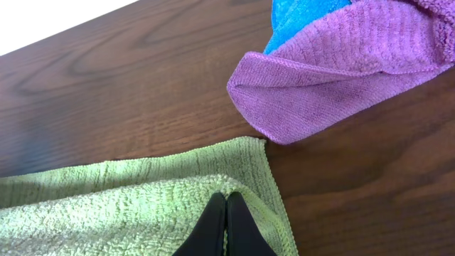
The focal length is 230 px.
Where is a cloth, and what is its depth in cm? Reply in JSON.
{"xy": [375, 49], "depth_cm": 15.8}
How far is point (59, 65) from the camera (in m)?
0.321
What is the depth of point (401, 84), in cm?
16.1
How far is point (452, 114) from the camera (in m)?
0.153
